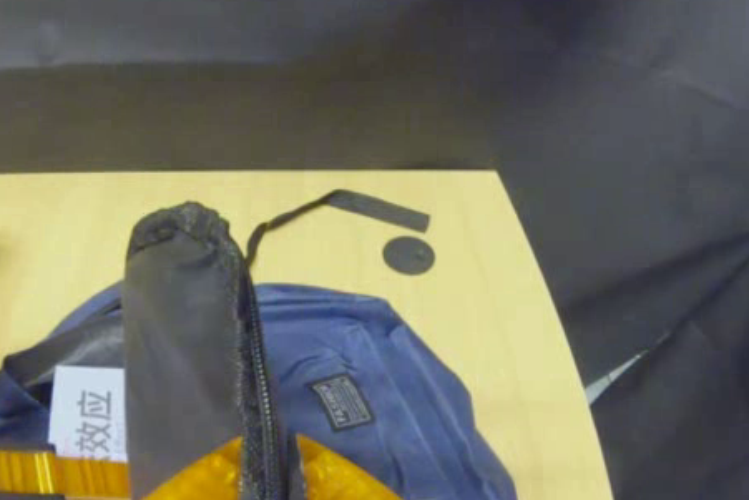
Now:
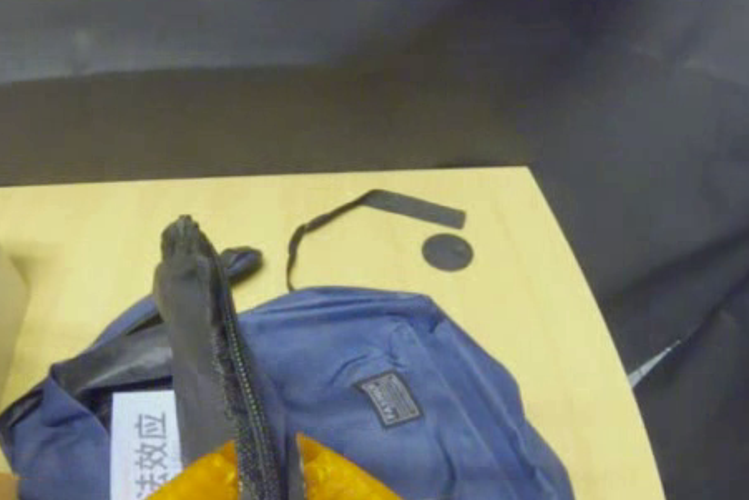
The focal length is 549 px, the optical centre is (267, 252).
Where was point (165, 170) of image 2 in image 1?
[127, 163]
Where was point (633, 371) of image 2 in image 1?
[593, 382]
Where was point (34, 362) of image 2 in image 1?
out of view
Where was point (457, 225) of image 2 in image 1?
[420, 228]
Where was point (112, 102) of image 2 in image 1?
[77, 94]
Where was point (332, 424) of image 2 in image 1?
hidden
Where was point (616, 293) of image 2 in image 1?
[580, 302]
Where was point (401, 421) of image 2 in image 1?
[351, 424]
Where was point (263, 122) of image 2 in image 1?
[227, 118]
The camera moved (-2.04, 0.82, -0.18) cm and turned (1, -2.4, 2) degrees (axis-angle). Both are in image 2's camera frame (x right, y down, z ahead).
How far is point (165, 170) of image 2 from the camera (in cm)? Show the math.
Match in image 1: (127, 163)
Lens distortion: too large to triangulate
Depth ≈ 69.1 cm
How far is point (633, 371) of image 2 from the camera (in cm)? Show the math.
Match in image 1: (593, 382)
Lens distortion: too large to triangulate
Depth ≈ 77.9 cm
